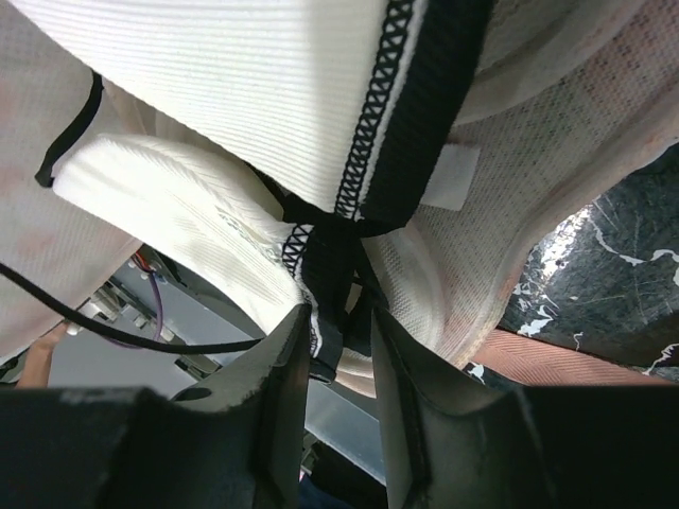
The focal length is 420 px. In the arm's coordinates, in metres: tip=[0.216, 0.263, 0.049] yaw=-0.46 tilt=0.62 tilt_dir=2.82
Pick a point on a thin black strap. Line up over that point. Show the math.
Thin black strap: pixel (46, 177)
Where the gripper would land: (341, 309)
Error right in the image ≈ -0.142 m
Error up in the image ≈ 0.008 m
Image right, in the arm's axes = (cos(yaw), sin(yaw)) = (cos(-0.46), sin(-0.46)) = (0.896, -0.444)
Image up, in the arm's axes = (-sin(yaw), cos(yaw)) = (0.444, 0.896)
Move = error right × image right + error up × image up = -0.142 × (0.896, -0.444) + 0.008 × (0.444, 0.896) = (-0.124, 0.070) m
New position = tip + move = (0.216, 0.263) + (-0.124, 0.070) = (0.092, 0.333) m
Distance to move = √((-0.124)² + 0.070²) = 0.142 m
Lined up before the move (within 0.02 m)? 0.142 ≥ 0.02, so no
